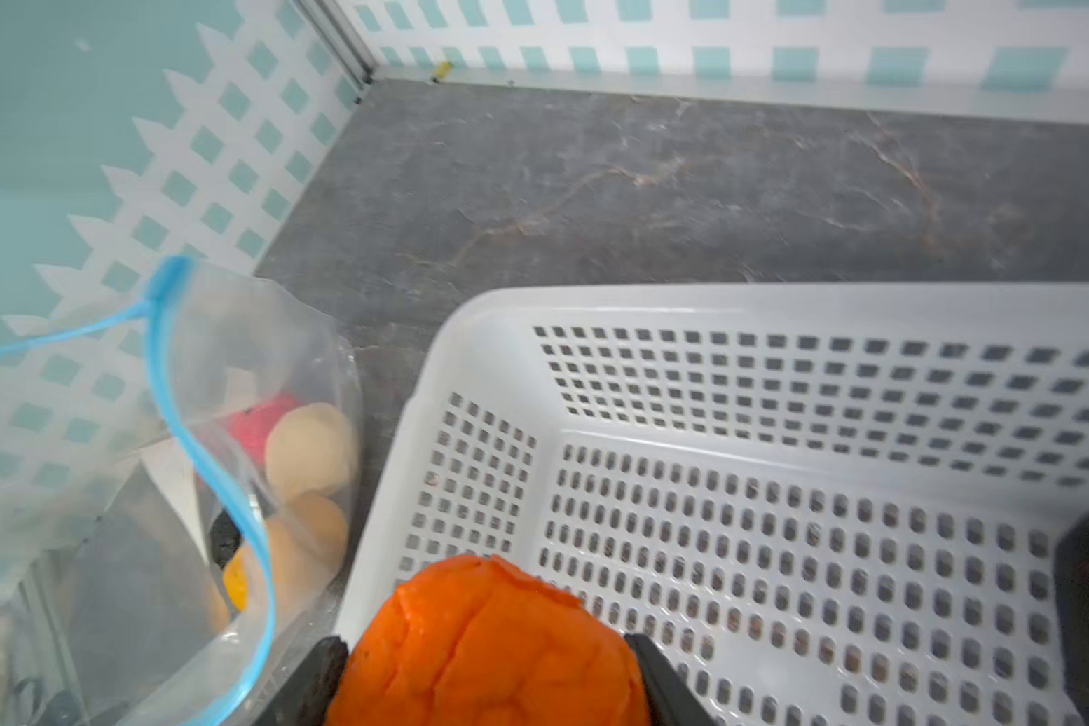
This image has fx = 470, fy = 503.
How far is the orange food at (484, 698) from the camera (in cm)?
7.4
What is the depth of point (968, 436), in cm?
18.8
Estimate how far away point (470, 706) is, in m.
0.071
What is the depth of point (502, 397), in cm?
27.6
